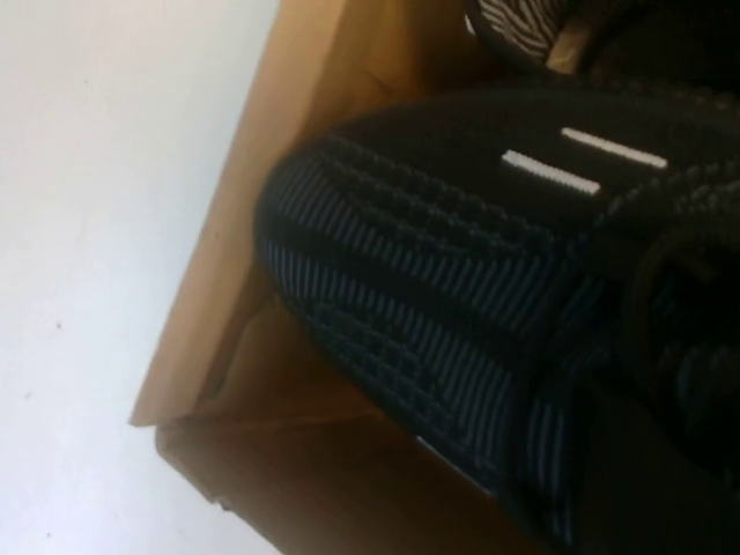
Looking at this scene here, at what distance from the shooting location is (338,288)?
6.54 inches

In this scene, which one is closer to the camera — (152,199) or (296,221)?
(296,221)

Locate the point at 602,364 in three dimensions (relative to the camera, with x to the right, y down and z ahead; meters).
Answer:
(0.040, 0.013, 0.116)

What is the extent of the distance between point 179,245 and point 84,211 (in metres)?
0.09

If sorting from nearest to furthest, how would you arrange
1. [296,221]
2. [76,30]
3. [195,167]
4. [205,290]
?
[296,221] → [205,290] → [195,167] → [76,30]

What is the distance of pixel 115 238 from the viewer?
17.11 inches

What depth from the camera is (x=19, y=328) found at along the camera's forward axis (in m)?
0.48

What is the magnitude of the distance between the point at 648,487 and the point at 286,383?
163 mm

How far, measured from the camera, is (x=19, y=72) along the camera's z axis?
0.52 metres

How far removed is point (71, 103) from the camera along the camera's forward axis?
47.7 centimetres

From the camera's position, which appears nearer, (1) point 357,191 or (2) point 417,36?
(1) point 357,191

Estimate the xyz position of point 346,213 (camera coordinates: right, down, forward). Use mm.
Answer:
(-3, -17, 166)

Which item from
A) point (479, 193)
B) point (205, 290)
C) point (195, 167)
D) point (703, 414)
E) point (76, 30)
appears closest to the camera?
point (703, 414)

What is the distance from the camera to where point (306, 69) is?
200mm

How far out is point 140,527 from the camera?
0.39 metres

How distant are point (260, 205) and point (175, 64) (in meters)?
0.27

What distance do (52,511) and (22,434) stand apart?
59mm

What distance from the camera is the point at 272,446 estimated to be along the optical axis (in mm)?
220

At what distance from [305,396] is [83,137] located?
310mm

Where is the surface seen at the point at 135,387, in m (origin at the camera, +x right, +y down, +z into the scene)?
(-0.131, 0.060, 0.408)

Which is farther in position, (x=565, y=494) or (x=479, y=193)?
(x=479, y=193)

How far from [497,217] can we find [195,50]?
1.061 feet

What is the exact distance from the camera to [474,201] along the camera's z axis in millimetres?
150
